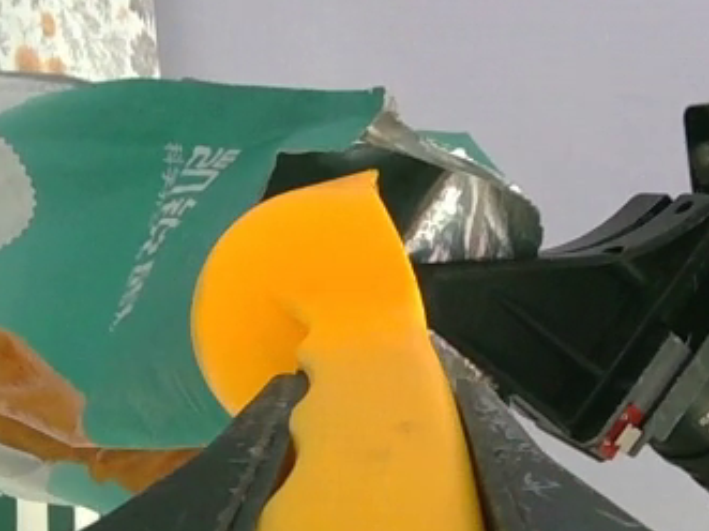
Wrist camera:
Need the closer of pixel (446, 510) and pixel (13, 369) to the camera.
Pixel (446, 510).

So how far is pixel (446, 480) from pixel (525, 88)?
33.1 inches.

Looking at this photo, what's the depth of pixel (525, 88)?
35.4 inches.

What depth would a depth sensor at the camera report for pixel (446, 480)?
3.8 inches.

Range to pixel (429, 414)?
4.6 inches.

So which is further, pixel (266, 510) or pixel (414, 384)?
Pixel (414, 384).

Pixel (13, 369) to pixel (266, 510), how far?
9.5 inches.

